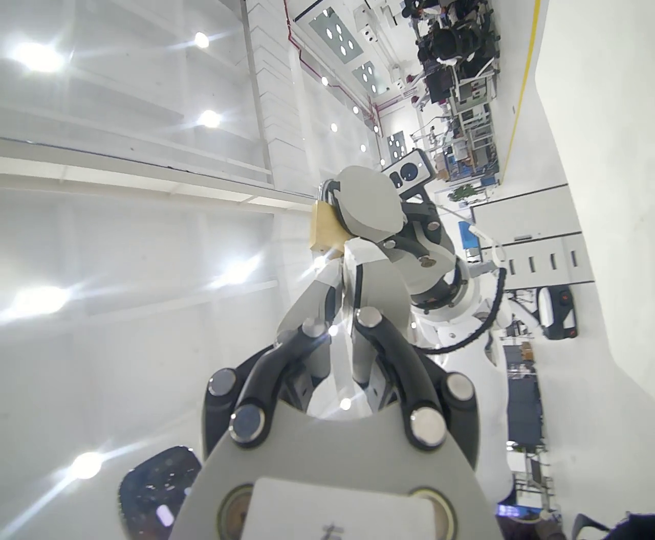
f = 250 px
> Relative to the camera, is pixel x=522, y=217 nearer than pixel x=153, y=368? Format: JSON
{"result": true}
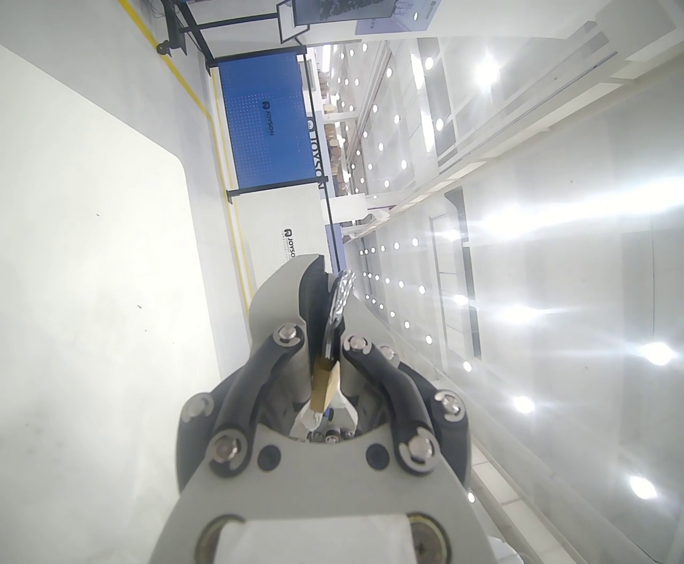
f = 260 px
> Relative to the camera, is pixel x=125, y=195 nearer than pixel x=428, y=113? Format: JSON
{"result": true}
